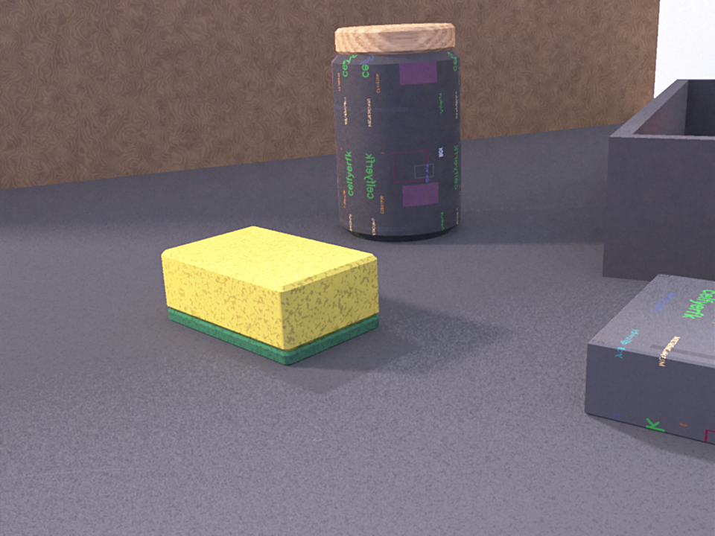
Find the distance between the sponge at pixel (272,292) and the camera. In mm, please. 346 mm
The jar at pixel (398,131) is how far from the camera, in mm? 500 mm
Is the distance from the camera to the spot at (659,414) greater than the distance to the spot at (404,75)? Nope
the depth at the spot at (251,320), in mm? 362 mm
What is the depth value of the spot at (710,286), in mm? 342 mm
I need to know which of the spot at (186,304) and the spot at (417,264) is farther from the camera. The spot at (417,264)
